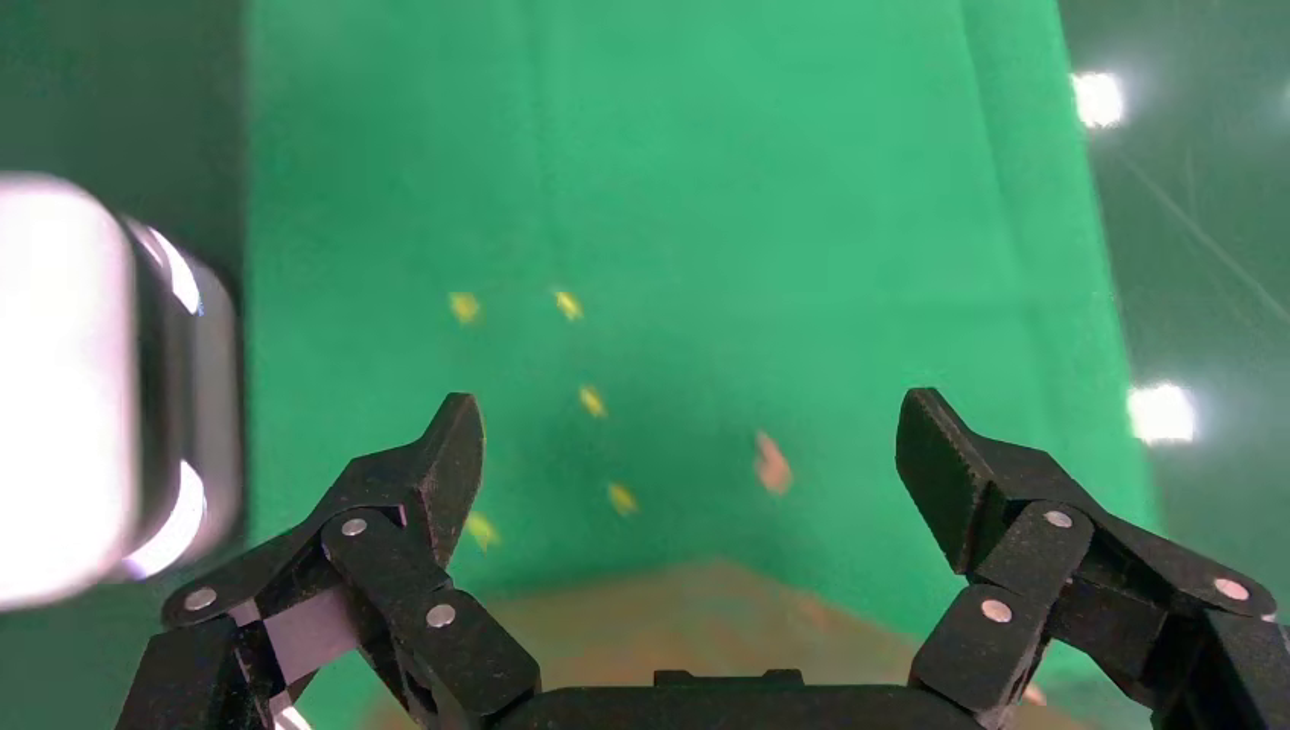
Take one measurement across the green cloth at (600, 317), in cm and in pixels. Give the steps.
Physical span ≈ 56.1 cm
Edge pixels: (248, 317), (1114, 317)
Span in the image = 1114 - 248 = 866 px
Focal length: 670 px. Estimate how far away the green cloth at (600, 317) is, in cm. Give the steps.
Distance from the camera = focal length × physical span / span in the image = 670 × 56.1 / 866 = 43.4 cm
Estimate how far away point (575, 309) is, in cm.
41.5
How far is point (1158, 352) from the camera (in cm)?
45.2
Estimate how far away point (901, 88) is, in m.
0.457
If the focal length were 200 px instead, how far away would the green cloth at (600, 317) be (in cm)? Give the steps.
Distance from the camera = focal length × physical span / span in the image = 200 × 56.1 / 866 = 13.0 cm
